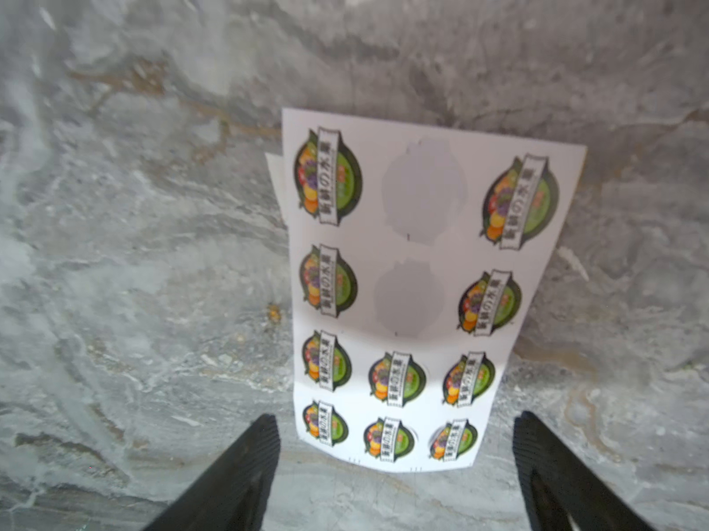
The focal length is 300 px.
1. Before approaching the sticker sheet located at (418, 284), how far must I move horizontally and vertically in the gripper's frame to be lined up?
5 millimeters right; 41 millimeters up
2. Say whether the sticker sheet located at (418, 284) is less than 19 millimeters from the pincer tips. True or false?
False
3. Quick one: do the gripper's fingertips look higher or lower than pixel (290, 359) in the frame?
Lower
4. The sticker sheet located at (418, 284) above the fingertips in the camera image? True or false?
True
